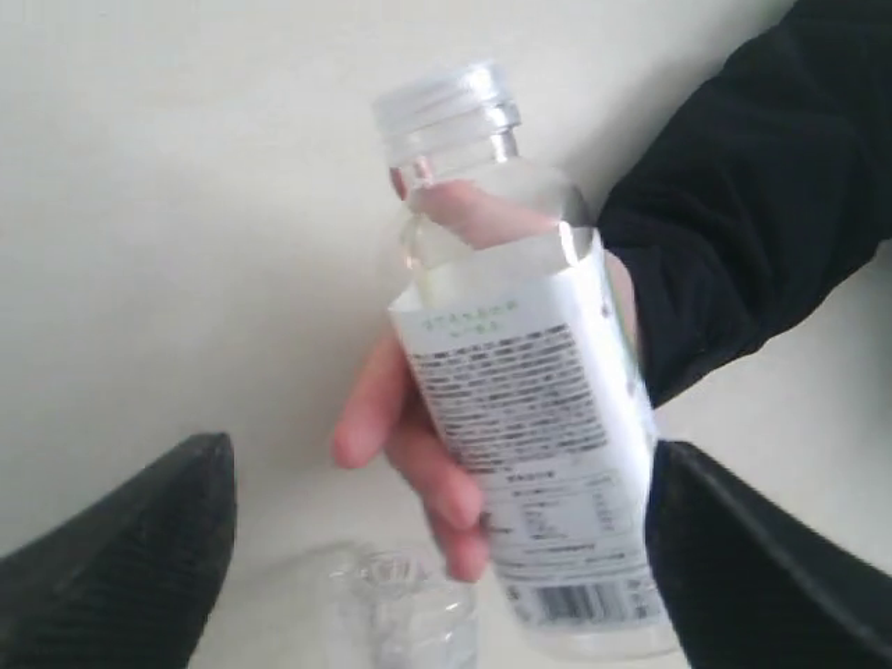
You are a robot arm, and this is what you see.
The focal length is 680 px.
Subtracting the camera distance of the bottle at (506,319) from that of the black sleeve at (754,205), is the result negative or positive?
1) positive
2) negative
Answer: 1)
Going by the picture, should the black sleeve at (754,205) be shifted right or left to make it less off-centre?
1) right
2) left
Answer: 2)
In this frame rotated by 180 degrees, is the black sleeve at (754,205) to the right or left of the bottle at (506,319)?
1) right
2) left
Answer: 2)
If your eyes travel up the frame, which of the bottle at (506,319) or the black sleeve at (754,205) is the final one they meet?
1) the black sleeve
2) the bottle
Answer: 1)
